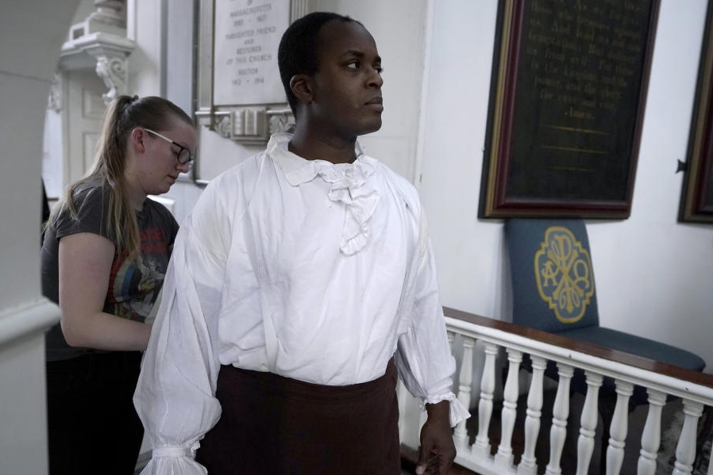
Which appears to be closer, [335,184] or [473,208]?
[335,184]

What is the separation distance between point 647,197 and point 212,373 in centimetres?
275

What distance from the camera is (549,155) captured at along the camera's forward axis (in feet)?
8.06

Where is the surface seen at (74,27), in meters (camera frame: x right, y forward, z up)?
(-1.81, 3.57, 1.35)

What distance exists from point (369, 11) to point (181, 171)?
98cm

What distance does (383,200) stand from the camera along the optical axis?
3.72 feet

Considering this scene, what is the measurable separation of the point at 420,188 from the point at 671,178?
1890 millimetres

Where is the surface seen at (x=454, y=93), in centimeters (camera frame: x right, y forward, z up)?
(37, 212, 55)

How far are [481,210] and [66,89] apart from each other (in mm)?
3199

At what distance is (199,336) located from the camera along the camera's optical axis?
104cm

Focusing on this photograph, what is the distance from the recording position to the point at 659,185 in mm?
3071

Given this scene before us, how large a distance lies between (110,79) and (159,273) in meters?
2.32

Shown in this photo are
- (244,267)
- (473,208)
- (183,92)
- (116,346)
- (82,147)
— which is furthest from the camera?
(82,147)

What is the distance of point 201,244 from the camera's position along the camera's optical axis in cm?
103

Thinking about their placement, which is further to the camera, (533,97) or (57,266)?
(533,97)

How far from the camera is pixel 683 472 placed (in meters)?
1.52

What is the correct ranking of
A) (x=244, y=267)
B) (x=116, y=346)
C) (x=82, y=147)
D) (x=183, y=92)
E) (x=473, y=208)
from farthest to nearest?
(x=82, y=147) > (x=183, y=92) > (x=473, y=208) > (x=116, y=346) > (x=244, y=267)

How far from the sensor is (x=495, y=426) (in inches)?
95.6

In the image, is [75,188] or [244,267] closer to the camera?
[244,267]

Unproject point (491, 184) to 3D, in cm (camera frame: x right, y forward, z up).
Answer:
(55, 227, 22)

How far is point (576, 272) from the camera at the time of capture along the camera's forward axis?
2.53 metres

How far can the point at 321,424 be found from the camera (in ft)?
3.38

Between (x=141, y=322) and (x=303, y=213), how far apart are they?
607 millimetres
